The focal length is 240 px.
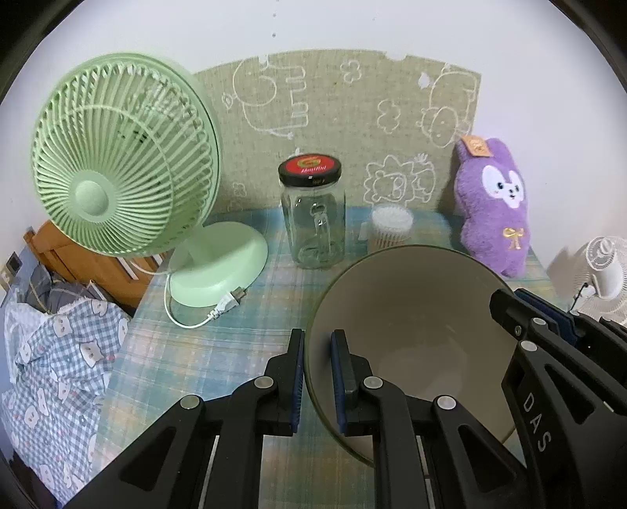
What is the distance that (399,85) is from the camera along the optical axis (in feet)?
0.806

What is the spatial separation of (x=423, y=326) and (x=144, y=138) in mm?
225

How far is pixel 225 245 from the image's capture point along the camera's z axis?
348 mm

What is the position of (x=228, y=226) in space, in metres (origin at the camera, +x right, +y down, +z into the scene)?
(-0.149, -0.079, 0.382)

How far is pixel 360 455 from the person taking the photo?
0.240ft

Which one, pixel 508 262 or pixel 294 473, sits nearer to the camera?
pixel 294 473

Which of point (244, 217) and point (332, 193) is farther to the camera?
point (244, 217)

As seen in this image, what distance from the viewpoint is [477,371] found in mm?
120

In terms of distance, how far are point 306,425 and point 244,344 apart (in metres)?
0.117

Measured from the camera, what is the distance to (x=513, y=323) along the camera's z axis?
9.2cm

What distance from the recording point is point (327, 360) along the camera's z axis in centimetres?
10.7

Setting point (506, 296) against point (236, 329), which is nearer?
point (506, 296)

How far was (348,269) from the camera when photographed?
0.426ft

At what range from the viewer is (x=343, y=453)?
0.582ft

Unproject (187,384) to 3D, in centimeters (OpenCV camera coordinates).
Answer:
(-14.9, 12.9, 22.8)

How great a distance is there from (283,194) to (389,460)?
0.263m

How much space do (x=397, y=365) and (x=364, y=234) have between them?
0.255 m

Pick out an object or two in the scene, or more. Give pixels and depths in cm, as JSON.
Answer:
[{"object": "bowl", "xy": [412, 337], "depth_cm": 14.6}]
